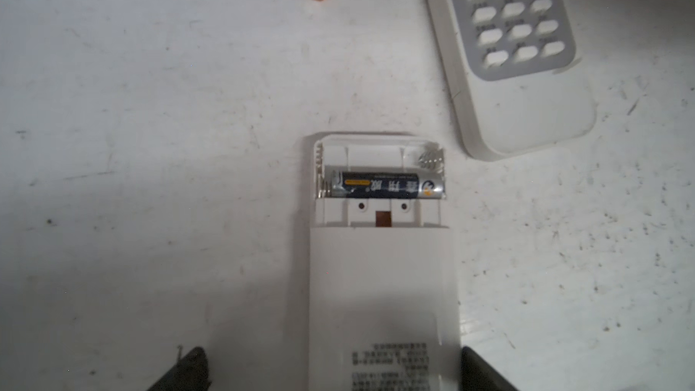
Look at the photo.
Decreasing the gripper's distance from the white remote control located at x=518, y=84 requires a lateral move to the right.
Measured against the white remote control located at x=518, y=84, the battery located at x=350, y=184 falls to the left in the image.
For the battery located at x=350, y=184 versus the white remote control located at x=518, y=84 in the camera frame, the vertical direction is down.
